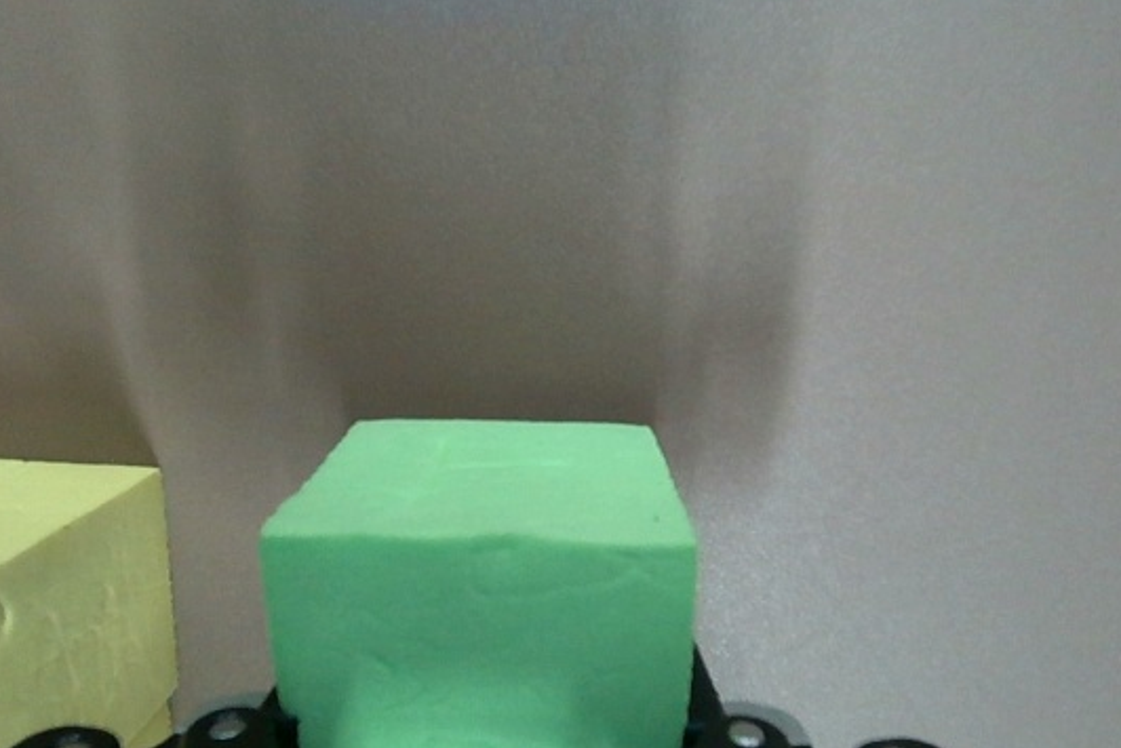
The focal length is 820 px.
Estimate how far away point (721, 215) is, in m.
0.17
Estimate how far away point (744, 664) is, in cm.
19.5
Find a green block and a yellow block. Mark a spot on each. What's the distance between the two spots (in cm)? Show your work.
Green block: at (479, 580), depth ≈ 10.7 cm
Yellow block: at (26, 595), depth ≈ 15.1 cm
Offset across the image ≈ 9.0 cm
Depth offset = 15.1 - 10.7 = 4.4 cm
Straight-line distance = √(offset across the image² + depth offset²) = √(9.0² + 4.4²) = 10.0 cm
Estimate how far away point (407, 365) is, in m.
0.18
